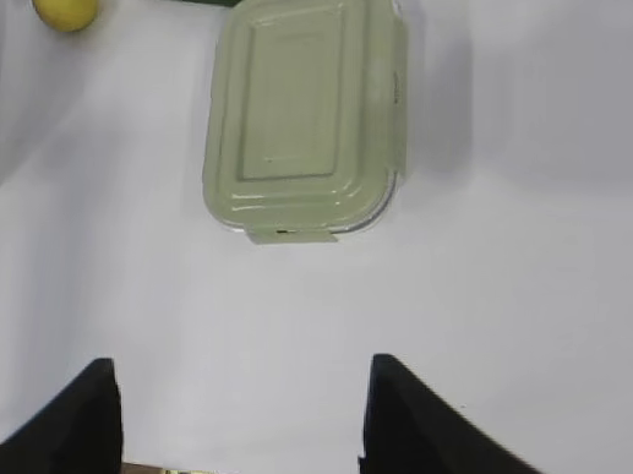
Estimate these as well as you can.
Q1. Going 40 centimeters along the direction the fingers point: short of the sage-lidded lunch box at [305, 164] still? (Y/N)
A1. N.

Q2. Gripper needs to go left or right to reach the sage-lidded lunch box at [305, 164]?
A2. Right.

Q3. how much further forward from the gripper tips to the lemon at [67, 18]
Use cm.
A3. ~39.3 centimeters.

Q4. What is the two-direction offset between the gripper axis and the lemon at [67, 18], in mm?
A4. Left: 119 millimeters / up: 58 millimeters.

